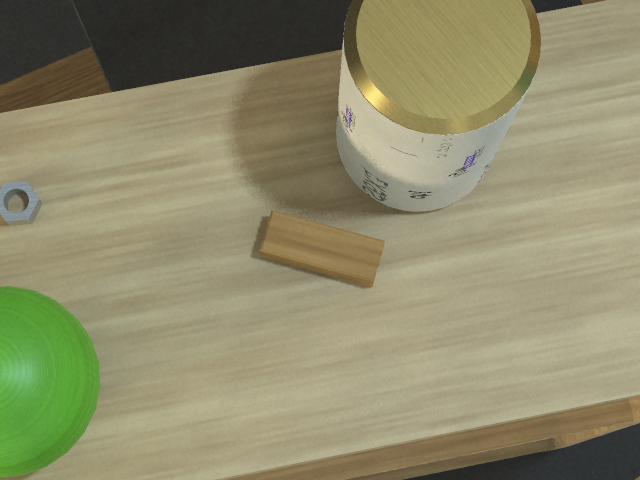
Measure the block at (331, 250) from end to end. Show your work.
Actual size: about 4.7 cm
Edge pixels: (265, 232), (378, 263)
Size in the image = sqrt((378 - 265)^2 + (263 - 232)^2) = 117 px
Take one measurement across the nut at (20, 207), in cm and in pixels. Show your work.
Actual size: about 1.7 cm
Edge pixels: (19, 182), (22, 224)
Size in the image = sqrt((22 - 19)^2 + (224 - 182)^2) = 42 px
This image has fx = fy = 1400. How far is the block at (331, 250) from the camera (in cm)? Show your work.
Distance = focal length * actual size / size in the image = 1400 * 4.7 / 117 = 56.2 cm
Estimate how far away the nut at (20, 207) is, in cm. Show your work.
Distance = focal length * actual size / size in the image = 1400 * 1.7 / 42 = 56.7 cm
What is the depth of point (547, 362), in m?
0.564
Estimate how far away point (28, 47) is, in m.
2.070
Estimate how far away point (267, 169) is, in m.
0.579
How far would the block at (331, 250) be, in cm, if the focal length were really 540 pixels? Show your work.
Distance = focal length * actual size / size in the image = 540 * 4.7 / 117 = 21.7 cm
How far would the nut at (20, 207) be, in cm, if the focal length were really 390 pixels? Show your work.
Distance = focal length * actual size / size in the image = 390 * 1.7 / 42 = 15.8 cm
